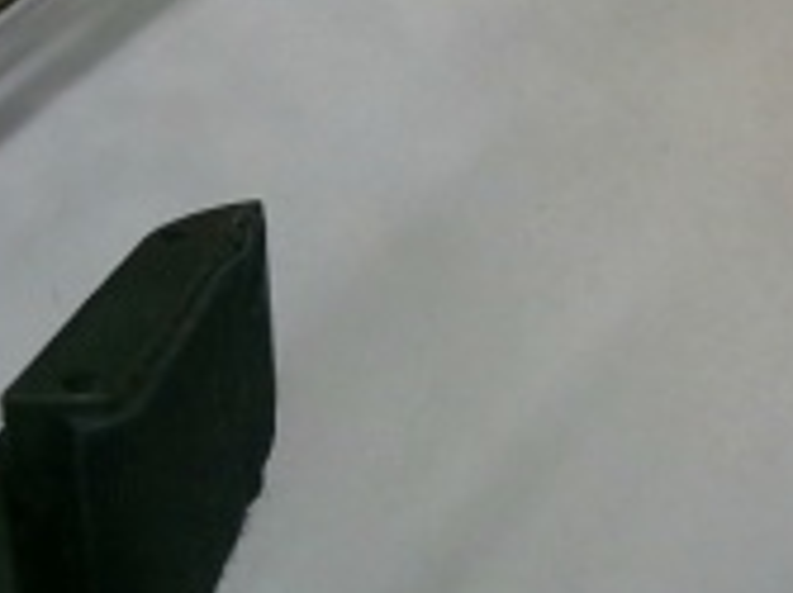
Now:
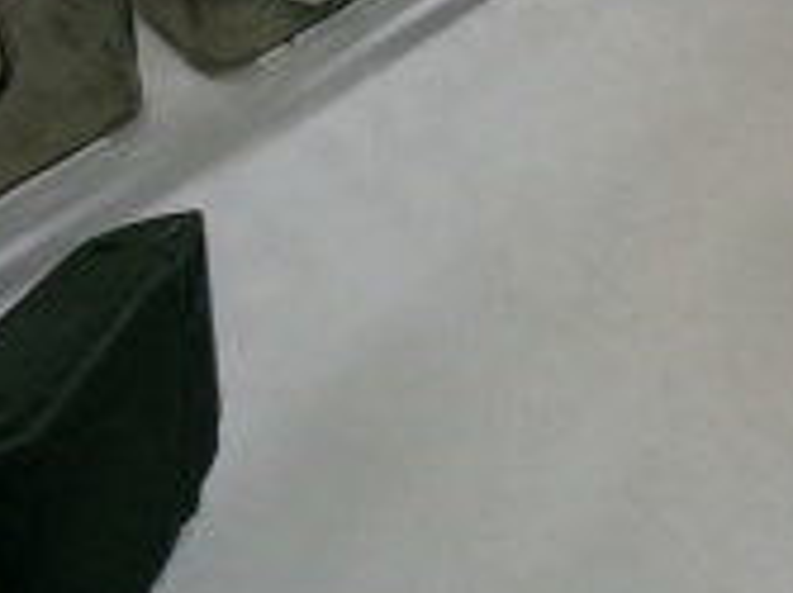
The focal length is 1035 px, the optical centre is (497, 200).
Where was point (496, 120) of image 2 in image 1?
out of view
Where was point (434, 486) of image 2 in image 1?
[450, 352]
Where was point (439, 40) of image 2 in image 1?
out of view
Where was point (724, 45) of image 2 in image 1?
out of view
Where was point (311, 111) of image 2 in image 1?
out of view
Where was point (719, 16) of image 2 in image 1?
out of view
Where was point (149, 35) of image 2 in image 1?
out of view
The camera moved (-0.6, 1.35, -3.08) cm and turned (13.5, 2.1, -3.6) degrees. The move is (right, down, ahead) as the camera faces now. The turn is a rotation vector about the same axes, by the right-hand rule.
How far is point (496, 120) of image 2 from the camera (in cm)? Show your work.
Same point in image 1: out of view, so can't triangulate
Depth ≈ 27.7 cm
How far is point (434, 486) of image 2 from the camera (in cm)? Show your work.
Same point in image 1: (450, 352)
Lens distortion: small
With the camera's turn undone = (450, 352) rotated by (-13.5, -2.1, 3.6) degrees = (389, 611)
Parallax in y = 611 - 486 = 125 px
Pixels from centre = 611 - 200 = 411 px
Depth = (focal length * move down - pixels from centre * move ahead) / parallax = (1035 * 1.35 - 411 * (-3.08)) / 125 = (1397.25 - (-1265.88)) / 125 = 2663.13 / 125 = 21.3 cm
